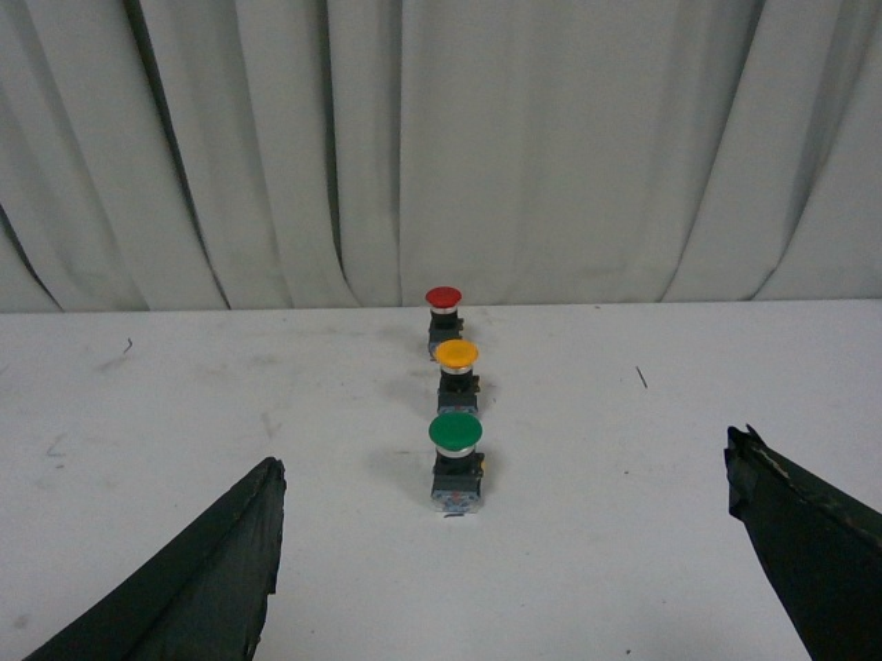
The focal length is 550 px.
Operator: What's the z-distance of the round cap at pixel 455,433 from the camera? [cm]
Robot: 39.2 centimeters.
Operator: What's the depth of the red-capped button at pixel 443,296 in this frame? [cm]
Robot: 57.4 centimeters.
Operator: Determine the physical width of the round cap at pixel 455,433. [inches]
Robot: 1.5 inches.
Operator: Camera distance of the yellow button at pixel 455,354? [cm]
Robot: 47.9 centimeters.
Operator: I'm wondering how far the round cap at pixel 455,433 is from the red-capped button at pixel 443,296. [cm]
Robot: 21.3 centimeters.
